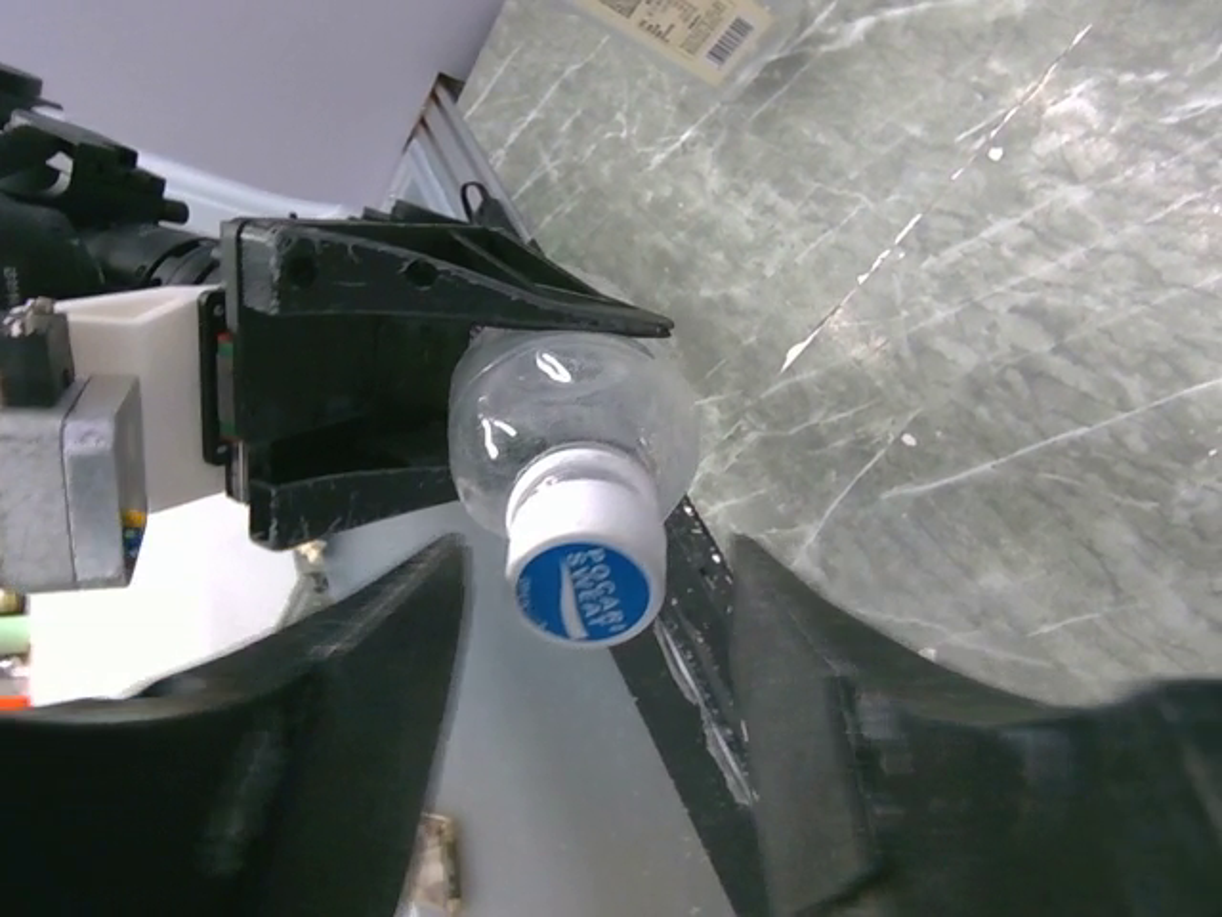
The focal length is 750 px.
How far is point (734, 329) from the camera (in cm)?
46.8
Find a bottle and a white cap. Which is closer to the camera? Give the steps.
Bottle: at (575, 449), depth ≈ 15.4 cm
White cap: at (587, 535), depth ≈ 13.3 cm
Comparison: 13.3 < 15.4
Closer: white cap
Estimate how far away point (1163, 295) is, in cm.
30.4
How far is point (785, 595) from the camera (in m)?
0.106
